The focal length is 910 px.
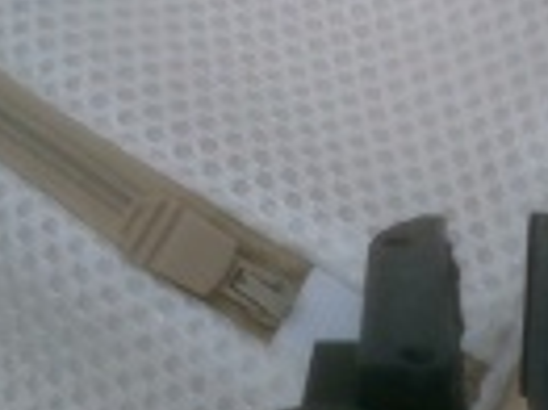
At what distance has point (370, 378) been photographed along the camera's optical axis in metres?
0.072

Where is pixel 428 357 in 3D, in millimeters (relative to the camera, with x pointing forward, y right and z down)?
(73, 13, 12)

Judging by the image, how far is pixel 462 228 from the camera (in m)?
0.130

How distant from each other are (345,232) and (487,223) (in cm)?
2.2

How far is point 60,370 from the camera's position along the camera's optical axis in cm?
15.2

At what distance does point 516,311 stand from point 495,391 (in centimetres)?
1.4

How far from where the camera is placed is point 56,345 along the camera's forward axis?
0.503ft

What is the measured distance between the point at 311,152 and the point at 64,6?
5.6 centimetres

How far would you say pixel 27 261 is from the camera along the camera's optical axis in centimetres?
15.8

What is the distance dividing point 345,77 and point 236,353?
0.164ft

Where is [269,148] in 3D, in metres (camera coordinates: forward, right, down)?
(0.153, 0.000, -0.009)

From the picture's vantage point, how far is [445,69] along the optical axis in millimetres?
148

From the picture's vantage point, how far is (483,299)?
125 mm

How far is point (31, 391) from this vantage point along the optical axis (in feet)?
0.502

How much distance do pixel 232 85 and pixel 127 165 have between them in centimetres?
2.2

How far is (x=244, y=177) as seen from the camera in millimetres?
152

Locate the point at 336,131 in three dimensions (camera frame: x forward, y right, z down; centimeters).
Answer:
(15.0, 1.1, -1.2)

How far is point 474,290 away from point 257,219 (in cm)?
3.9
